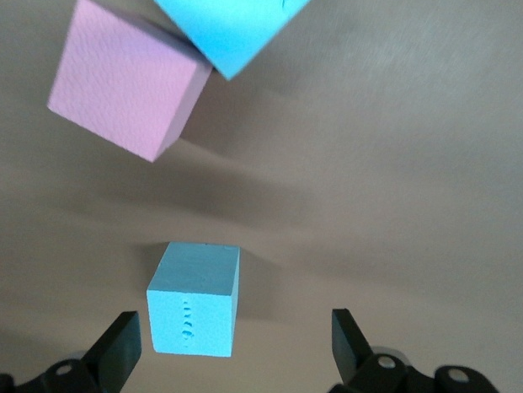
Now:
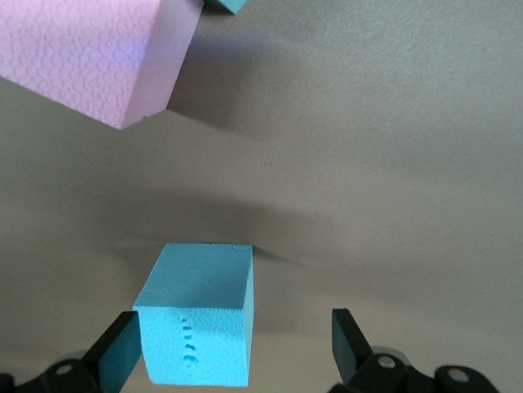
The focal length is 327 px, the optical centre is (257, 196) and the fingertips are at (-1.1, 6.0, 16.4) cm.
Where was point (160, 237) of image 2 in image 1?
[165, 237]
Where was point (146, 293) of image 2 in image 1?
[156, 280]
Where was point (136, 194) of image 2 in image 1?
[149, 202]
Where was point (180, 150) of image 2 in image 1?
[187, 169]
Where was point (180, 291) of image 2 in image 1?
[182, 280]
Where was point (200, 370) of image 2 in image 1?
[194, 343]
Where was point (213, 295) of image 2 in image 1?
[208, 284]
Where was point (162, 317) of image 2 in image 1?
[169, 299]
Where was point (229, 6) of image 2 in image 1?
[226, 76]
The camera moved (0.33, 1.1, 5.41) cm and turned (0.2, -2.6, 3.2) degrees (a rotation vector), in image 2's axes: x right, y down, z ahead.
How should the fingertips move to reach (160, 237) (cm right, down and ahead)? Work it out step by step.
In image 1: (165, 237)
Lens distortion: small
Without the rotation = (165, 237) rotated by (-0.2, 2.6, -3.2) degrees = (183, 242)
Disparity in x = 183 − 160 = 23 px
Pixels from centre = 183 − 257 = -74 px
Depth = (focal length × move right − pixels from centre × move ahead) / disparity = (327 × 0.33 − (-74) × 5.41) / 23 = (107.91 − (-400.34)) / 23 = 508.25 / 23 = 22.1 cm
Right of the camera = (x − centre x) × depth / focal length = (160 − 257) × 22.1 / 327 = -6.6 cm
Down from the camera = (y − centre y) × depth / focal length = (237 − 196) × 22.1 / 327 = 2.8 cm
From the fingertips = (right, down, depth) − fingertips = (-6.6, 2.8, 22.1) − (-1.1, 6.0, 16.4) = (-5.5, -3.2, 5.7) cm
Would closing now pinch that exact spot? no
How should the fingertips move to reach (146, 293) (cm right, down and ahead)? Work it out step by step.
In image 1: (156, 280)
Lens distortion: small
Without the rotation = (156, 280) rotated by (-0.2, 2.6, -3.2) degrees = (177, 285)
Disparity in x = 177 − 146 = 31 px
Pixels from centre = 177 − 257 = -80 px
Depth = (focal length × move right − pixels from centre × move ahead) / disparity = (327 × 0.33 − (-80) × 5.41) / 31 = (107.91 − (-432.8)) / 31 = 540.71 / 31 = 17.4 cm
Right of the camera = (x − centre x) × depth / focal length = (146 − 257) × 17.4 / 327 = -5.9 cm
Down from the camera = (y − centre y) × depth / focal length = (293 − 196) × 17.4 / 327 = 5.2 cm
From the fingertips = (right, down, depth) − fingertips = (-5.9, 5.2, 17.4) − (-1.1, 6.0, 16.4) = (-4.8, -0.8, 1.0) cm
Would closing now pinch that exact spot? maybe
